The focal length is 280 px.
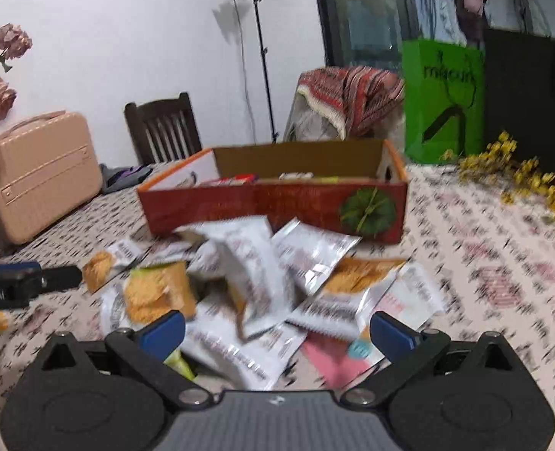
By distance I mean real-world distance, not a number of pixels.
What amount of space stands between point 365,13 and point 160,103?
1.571 meters

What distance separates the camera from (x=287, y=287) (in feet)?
0.645

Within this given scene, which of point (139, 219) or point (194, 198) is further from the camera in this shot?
point (139, 219)

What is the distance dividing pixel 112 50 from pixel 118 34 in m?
0.083

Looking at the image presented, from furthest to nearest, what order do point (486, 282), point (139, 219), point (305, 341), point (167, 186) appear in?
1. point (139, 219)
2. point (167, 186)
3. point (486, 282)
4. point (305, 341)

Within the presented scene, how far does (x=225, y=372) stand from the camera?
0.165 m

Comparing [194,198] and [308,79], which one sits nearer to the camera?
[194,198]

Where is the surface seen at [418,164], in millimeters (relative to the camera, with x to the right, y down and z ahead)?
(295, -133, 537)

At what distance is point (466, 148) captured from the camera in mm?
503

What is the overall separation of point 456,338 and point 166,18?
1524 millimetres

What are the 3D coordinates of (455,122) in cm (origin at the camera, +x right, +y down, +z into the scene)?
(36.9, -22.1, 48.0)

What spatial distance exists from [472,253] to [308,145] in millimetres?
324

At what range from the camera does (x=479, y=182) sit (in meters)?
0.425

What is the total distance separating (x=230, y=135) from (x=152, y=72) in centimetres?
77.3

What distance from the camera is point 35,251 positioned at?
0.404 meters

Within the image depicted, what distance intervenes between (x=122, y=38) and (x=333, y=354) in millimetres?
1211

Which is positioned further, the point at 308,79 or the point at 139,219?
the point at 308,79

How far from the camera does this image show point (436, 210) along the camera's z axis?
0.349 m

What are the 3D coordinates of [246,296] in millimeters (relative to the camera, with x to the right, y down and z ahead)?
(-21, 47, 182)

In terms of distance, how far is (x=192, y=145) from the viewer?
1.256m

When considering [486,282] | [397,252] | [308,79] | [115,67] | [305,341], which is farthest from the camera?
[308,79]

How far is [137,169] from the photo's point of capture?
2.495ft

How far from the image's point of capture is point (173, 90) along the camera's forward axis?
1155 mm
